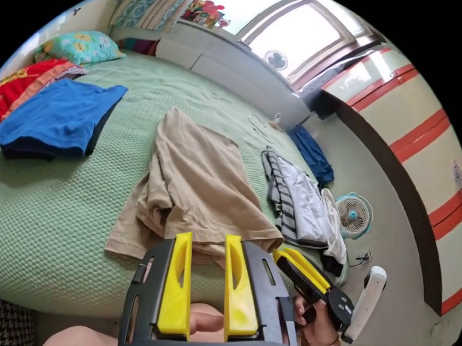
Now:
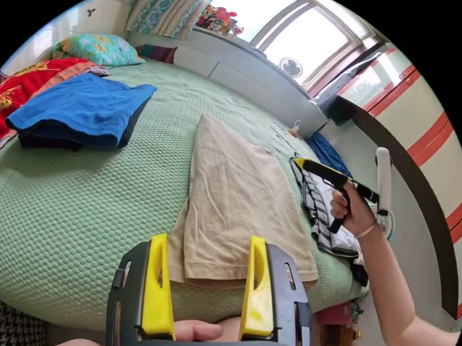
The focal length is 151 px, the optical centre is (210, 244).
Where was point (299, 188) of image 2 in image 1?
[267, 182]
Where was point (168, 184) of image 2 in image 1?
[127, 186]
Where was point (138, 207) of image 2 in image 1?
[101, 209]
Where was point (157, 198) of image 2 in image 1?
[118, 200]
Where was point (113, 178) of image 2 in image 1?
[80, 184]
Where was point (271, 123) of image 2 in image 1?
[250, 116]
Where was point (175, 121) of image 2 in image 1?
[140, 123]
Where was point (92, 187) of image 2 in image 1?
[64, 194]
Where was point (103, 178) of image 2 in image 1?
[73, 185]
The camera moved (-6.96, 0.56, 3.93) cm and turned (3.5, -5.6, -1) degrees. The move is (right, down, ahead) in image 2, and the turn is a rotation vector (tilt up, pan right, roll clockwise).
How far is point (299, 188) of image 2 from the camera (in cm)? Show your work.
Same point in image 1: (267, 182)
Lens distortion: too large to triangulate
Estimated depth ≈ 57.7 cm
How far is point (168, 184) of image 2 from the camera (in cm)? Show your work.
Same point in image 1: (127, 186)
Lens distortion: too large to triangulate
Estimated depth ≈ 27.3 cm
